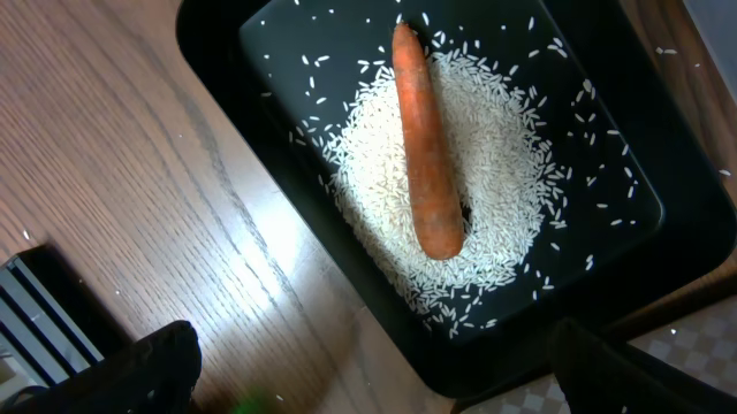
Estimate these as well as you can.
Sideways move to line up with the carrot at (433, 194), please.
Options: left 35mm | right 35mm
=> right 35mm
camera to the black tray at (682, 211) distance pls
Options: 214mm | 60mm | 403mm | 113mm
=> 214mm
Along the approach vector, what's the offset from the TCP to the carrot at (433, 194)?
Options: 55mm | 121mm
=> 121mm
left or right of the gripper, the black tray at (682, 211)?
Options: left | right
=> right
